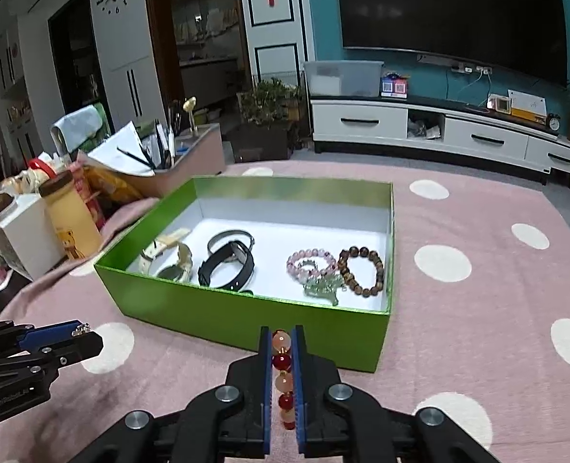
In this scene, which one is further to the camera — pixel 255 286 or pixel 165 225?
pixel 165 225

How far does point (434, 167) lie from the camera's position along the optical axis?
5.360ft

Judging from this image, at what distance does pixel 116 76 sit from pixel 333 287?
10.311 feet

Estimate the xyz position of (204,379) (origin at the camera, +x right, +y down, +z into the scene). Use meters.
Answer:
(-0.068, 0.123, 0.220)

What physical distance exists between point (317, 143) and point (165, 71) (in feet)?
5.250

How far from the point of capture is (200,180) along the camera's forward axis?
40.5 cm

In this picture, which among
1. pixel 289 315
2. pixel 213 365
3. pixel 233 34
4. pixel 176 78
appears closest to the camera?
pixel 289 315

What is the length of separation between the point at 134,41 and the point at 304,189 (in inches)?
110.96

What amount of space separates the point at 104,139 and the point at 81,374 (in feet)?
1.959

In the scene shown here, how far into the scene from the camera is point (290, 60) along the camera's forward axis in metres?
1.880

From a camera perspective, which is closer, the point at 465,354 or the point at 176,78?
the point at 465,354

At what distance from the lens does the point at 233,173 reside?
1.964 feet

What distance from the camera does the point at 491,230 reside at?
1.163 ft

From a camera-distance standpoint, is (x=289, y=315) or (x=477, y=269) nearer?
(x=289, y=315)

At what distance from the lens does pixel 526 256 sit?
0.984 feet

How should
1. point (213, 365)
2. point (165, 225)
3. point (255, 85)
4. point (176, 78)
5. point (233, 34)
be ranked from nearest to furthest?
point (213, 365), point (165, 225), point (255, 85), point (176, 78), point (233, 34)

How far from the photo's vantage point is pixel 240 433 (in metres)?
0.059

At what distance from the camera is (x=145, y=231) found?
32.6 centimetres

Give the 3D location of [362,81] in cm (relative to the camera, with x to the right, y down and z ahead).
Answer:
(46.8, -92.1, 160.0)

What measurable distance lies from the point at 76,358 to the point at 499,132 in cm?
204.9

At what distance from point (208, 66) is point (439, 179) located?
337.8 centimetres

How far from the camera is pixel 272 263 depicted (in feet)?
1.110

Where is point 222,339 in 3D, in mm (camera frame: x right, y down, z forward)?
(-55, 94, 244)
